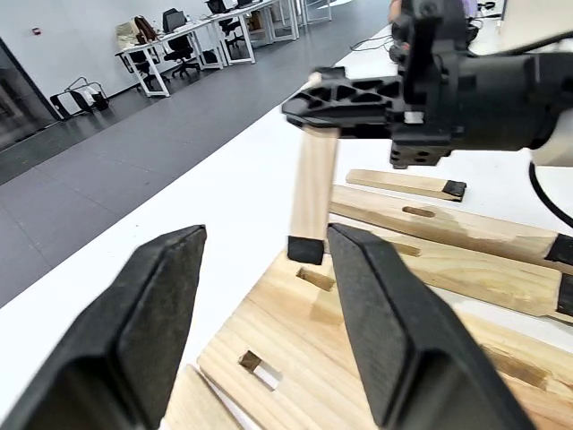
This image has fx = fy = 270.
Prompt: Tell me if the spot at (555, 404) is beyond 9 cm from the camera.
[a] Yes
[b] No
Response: a

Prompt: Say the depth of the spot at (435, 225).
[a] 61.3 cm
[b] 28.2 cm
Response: b

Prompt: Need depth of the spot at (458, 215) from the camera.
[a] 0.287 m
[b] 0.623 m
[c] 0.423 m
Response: a

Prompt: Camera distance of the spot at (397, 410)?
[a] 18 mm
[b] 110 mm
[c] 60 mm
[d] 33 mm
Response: c

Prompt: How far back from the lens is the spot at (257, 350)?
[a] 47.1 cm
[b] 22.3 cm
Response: b

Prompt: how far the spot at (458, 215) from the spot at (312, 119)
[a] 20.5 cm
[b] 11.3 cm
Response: a

